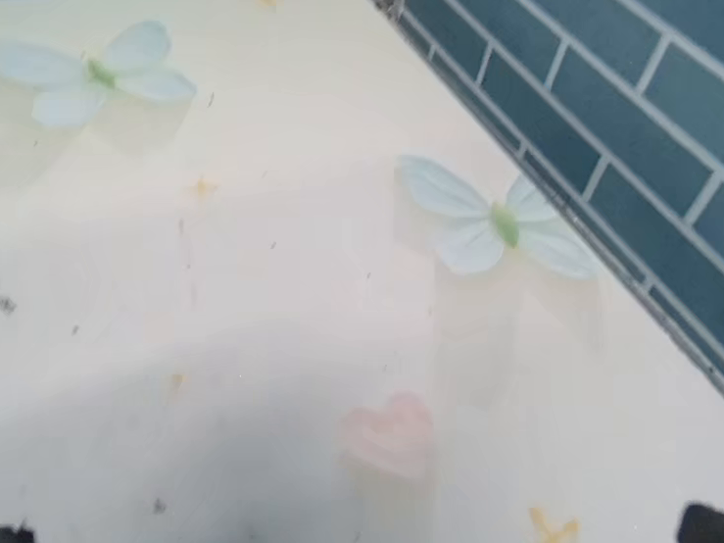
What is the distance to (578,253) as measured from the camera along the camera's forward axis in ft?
1.209

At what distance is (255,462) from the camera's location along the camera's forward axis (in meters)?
0.255

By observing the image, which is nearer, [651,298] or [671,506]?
[671,506]

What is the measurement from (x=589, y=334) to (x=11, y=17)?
1.235ft

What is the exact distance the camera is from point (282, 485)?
0.828 feet

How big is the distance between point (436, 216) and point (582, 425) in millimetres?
121

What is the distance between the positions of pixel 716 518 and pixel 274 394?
7.85 inches

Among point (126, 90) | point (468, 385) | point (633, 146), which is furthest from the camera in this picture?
point (633, 146)

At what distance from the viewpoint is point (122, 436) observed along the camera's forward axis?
249mm

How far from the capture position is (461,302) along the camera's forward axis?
32.8cm

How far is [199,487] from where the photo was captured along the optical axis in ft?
0.803

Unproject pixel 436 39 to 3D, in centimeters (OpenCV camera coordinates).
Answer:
(6.1, -17.8, 52.7)

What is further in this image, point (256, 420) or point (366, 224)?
point (366, 224)

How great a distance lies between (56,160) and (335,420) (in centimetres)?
18.7

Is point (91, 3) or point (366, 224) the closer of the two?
point (366, 224)

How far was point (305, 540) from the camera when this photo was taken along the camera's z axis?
0.243 metres

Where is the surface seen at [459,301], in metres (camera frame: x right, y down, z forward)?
(0.047, 0.012, 0.327)

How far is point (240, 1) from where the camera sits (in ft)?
1.511

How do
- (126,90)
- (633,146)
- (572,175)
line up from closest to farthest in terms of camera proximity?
(126,90)
(633,146)
(572,175)

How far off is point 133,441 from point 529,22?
349mm

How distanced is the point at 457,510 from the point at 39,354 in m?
0.169

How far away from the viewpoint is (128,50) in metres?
0.392

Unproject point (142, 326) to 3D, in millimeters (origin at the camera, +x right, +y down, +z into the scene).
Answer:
(-91, 20, 278)
